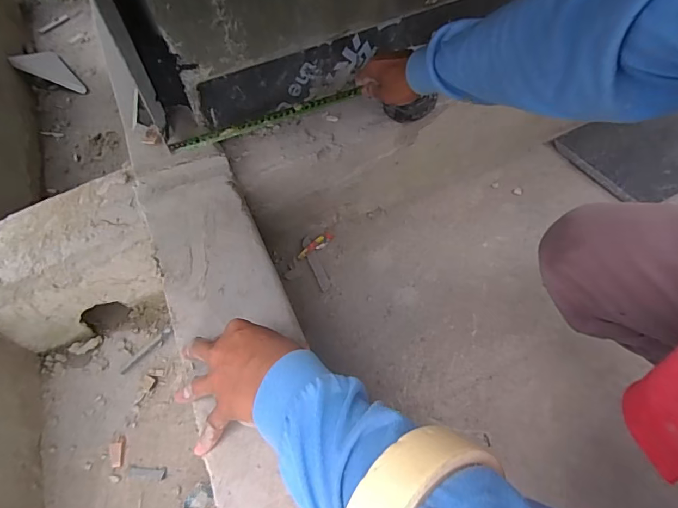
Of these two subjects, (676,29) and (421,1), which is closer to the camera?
(676,29)

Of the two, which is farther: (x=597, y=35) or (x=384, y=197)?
(x=384, y=197)

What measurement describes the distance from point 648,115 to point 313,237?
54.8 cm

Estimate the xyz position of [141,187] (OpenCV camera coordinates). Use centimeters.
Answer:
(-28.2, -9.5, 61.2)

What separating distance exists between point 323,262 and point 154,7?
45.1 cm

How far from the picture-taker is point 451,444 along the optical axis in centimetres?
19.8

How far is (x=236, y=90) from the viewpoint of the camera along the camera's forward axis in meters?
0.655

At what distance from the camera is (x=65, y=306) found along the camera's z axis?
26.67 inches

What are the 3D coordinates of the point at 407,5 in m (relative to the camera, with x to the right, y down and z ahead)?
(0.110, -0.395, 0.681)

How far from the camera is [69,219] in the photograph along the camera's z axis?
634 mm

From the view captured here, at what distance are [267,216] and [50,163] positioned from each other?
705mm

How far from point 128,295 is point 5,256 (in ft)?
0.570

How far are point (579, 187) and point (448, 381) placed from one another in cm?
47.9

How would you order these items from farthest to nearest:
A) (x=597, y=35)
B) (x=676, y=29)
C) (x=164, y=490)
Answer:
1. (x=164, y=490)
2. (x=597, y=35)
3. (x=676, y=29)

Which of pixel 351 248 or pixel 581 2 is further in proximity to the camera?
pixel 351 248

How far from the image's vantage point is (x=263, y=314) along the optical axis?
1.523 ft

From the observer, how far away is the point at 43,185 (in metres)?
1.002

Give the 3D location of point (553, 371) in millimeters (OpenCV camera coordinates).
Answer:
(318, 174, 635)

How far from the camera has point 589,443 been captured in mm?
579

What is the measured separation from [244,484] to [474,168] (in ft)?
2.339

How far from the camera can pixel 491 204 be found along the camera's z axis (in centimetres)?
83.0

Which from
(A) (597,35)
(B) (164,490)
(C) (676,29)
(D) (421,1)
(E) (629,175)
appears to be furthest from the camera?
(E) (629,175)

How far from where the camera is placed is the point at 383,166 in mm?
747
